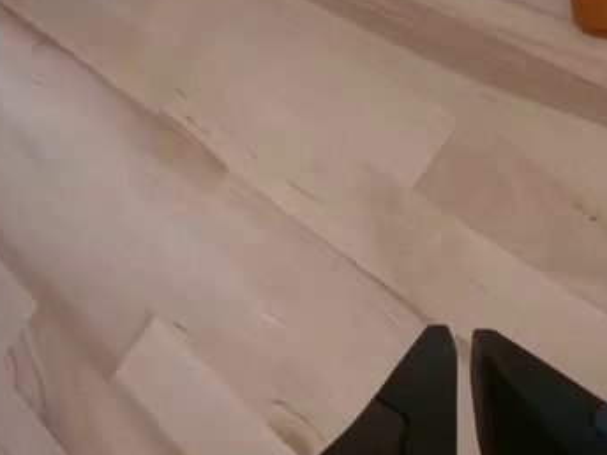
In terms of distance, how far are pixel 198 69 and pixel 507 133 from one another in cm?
20.6

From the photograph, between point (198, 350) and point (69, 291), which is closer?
point (198, 350)

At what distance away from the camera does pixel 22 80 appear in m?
0.46

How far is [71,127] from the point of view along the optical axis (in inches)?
16.66

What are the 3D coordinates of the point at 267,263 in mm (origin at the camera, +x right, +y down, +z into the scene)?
(-19, 20, 323)

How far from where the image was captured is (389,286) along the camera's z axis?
0.29m

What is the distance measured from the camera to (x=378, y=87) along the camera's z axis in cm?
32.3

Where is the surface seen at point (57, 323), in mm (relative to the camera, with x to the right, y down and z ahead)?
(-150, 60, 379)

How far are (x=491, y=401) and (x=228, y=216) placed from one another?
0.27 metres

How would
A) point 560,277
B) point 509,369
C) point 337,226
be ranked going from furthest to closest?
point 337,226 → point 560,277 → point 509,369

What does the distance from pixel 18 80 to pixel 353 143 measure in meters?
0.28

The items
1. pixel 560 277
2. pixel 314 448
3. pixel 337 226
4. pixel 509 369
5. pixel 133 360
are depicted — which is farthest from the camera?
pixel 133 360

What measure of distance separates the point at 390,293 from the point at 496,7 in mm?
167

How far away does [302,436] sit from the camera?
285 mm

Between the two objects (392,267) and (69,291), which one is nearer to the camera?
(392,267)

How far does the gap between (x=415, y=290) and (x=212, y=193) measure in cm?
14.1

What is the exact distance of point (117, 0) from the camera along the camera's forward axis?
0.44m

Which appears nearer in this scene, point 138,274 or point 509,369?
point 509,369

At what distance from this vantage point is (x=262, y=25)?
37.4 centimetres

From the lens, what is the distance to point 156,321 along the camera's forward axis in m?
0.34

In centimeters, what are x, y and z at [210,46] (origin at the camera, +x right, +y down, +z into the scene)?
(-5.8, -11.6, 38.8)

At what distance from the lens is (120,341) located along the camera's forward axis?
35.2 centimetres

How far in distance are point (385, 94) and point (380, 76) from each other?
0.040 ft
